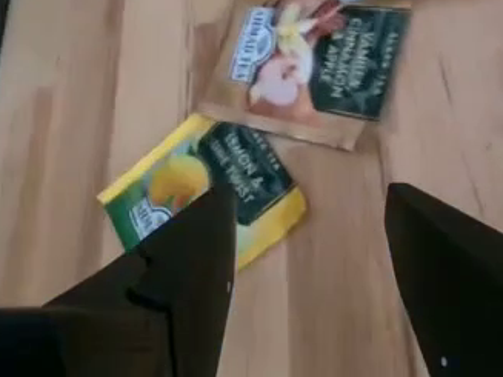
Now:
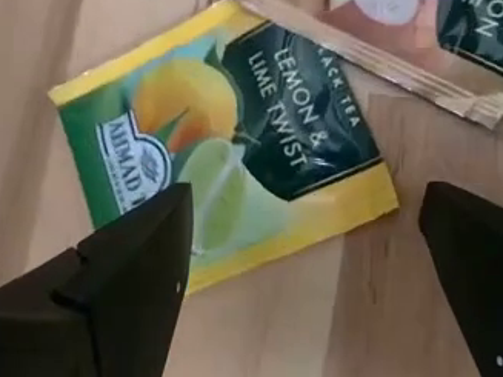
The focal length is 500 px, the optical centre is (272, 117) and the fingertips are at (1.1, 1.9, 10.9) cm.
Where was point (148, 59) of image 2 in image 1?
[154, 161]
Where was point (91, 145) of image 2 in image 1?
[127, 222]
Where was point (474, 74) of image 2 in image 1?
[336, 121]
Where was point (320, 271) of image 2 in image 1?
[275, 265]
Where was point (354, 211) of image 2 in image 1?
[288, 221]
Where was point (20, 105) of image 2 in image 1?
[81, 210]
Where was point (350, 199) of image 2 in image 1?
[284, 214]
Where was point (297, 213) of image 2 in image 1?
[254, 231]
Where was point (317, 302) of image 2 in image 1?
[280, 285]
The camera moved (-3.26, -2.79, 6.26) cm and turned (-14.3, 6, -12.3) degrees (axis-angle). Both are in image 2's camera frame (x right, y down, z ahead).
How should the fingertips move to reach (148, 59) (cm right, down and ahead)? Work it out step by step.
In image 1: (154, 161)
Lens distortion: small
Without the rotation = (154, 161) rotated by (14.3, -6, 12.3) degrees = (102, 2)
Parallax in y = 2 − 59 = -57 px
Pixels from centre = 2 − 117 = -115 px
Depth = (focal length × move down − pixels from centre × move ahead) / parallax = (500 × (-2.79) − (-115) × 6.26) / (-57) = (-1395 − (-719.9)) / (-57) = -675.1 / (-57) = 11.8 cm
Right of the camera = (x − centre x) × depth / focal length = (148 − 272) × 11.8 / 500 = -2.9 cm
Down from the camera = (y − centre y) × depth / focal length = (59 − 117) × 11.8 / 500 = -1.4 cm
From the fingertips = (right, down, depth) − fingertips = (-2.9, -1.4, 11.8) − (1.1, 1.9, 10.9) = (-4.0, -3.3, 0.9) cm
Would the fingertips close on that exact spot? no
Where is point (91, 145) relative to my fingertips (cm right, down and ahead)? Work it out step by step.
In image 1: (127, 222)
Lens distortion: small
Without the rotation = (127, 222) rotated by (14.3, -6, 12.3) degrees = (64, 58)
Parallax in y = 58 − 145 = -87 px
Pixels from centre = 58 − 117 = -59 px
Depth = (focal length × move down − pixels from centre × move ahead) / parallax = (500 × (-2.79) − (-59) × 6.26) / (-87) = (-1395 − (-369.34)) / (-87) = -1025.66 / (-87) = 11.8 cm
Right of the camera = (x − centre x) × depth / focal length = (91 − 272) × 11.8 / 500 = -4.3 cm
Down from the camera = (y − centre y) × depth / focal length = (145 − 117) × 11.8 / 500 = 0.7 cm
From the fingertips = (right, down, depth) − fingertips = (-4.3, 0.7, 11.8) − (1.1, 1.9, 10.9) = (-5.4, -1.2, 0.9) cm
Would the fingertips close on that exact spot? no
